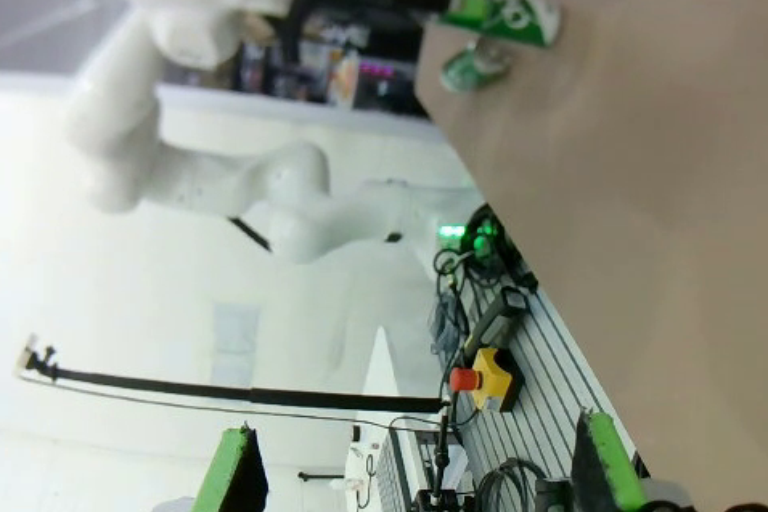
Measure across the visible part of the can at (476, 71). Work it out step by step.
Physical size ≈ 5.8 cm
Edge pixels: (461, 50), (486, 85)
Size in the image = √((486 − 461)² + (85 − 50)²) = 43 px
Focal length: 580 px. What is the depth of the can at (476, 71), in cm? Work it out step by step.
Depth = focal length × physical size ÷ size in the image = 580 × 5.8 ÷ 43 = 78.2 cm
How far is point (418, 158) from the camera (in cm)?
210.2
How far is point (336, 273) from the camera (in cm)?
213.3
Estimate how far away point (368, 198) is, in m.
1.061
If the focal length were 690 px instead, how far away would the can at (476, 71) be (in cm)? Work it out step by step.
Depth = focal length × physical size ÷ size in the image = 690 × 5.8 ÷ 43 = 93.1 cm
